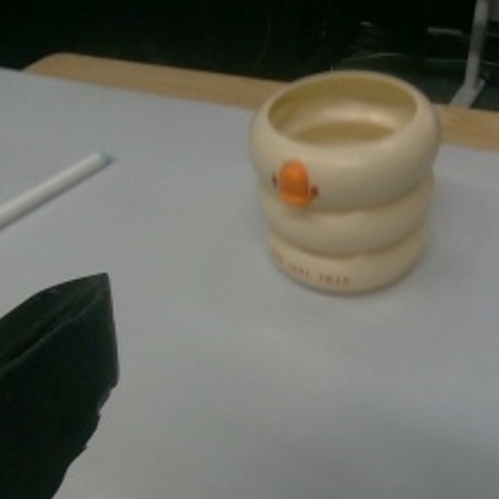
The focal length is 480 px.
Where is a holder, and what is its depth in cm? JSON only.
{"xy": [344, 185], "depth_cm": 22.7}
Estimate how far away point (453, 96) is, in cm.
168.4
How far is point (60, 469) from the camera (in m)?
0.071
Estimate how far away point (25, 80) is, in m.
0.561
